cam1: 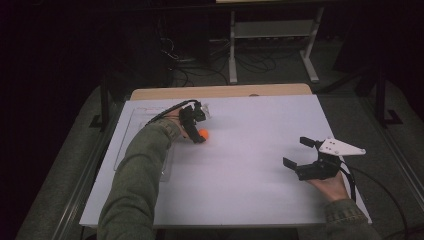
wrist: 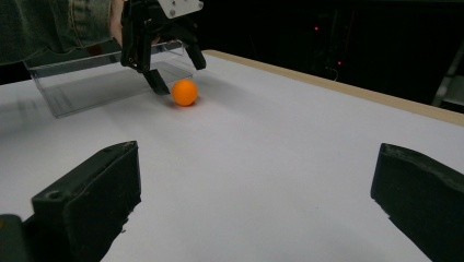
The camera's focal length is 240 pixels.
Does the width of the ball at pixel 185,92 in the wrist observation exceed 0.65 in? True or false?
true

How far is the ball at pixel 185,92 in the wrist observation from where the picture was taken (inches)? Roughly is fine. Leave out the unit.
14

